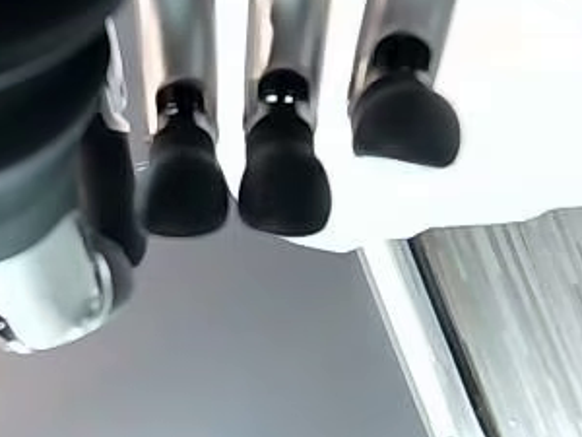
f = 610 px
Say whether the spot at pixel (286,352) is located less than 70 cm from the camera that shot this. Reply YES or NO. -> NO
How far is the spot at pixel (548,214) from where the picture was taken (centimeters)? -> approx. 120.1 cm
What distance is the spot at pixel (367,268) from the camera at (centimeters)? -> approx. 182.0 cm
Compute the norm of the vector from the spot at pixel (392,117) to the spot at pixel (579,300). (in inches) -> approx. 46.5 in
